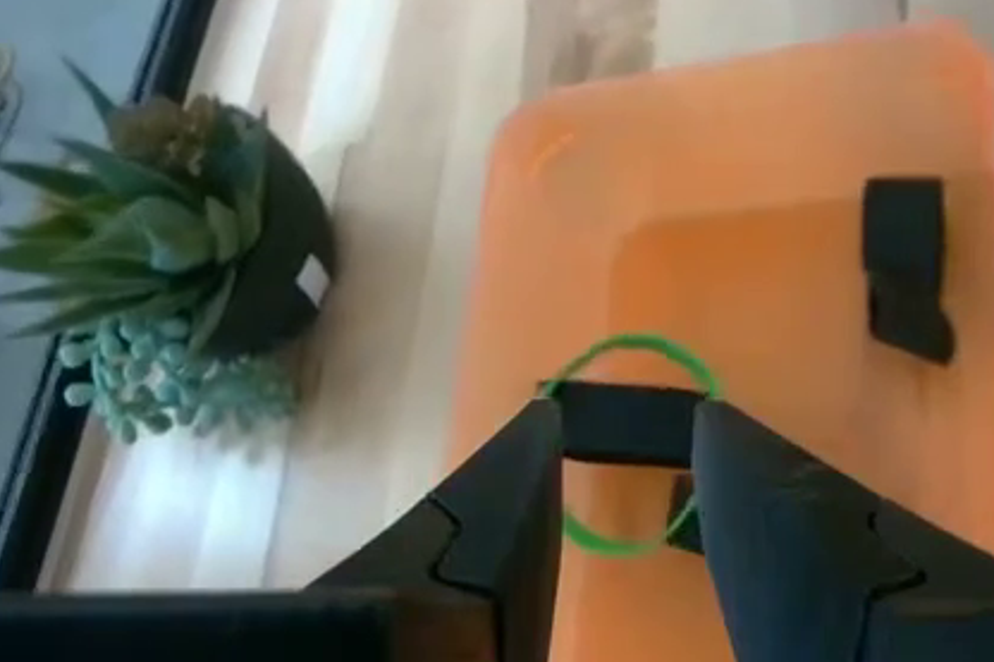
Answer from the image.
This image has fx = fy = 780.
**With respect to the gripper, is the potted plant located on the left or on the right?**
left

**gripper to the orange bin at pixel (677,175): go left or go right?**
right

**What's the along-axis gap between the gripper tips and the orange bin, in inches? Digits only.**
5.7

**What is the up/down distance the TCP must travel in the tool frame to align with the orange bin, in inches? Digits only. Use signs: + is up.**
+0.3

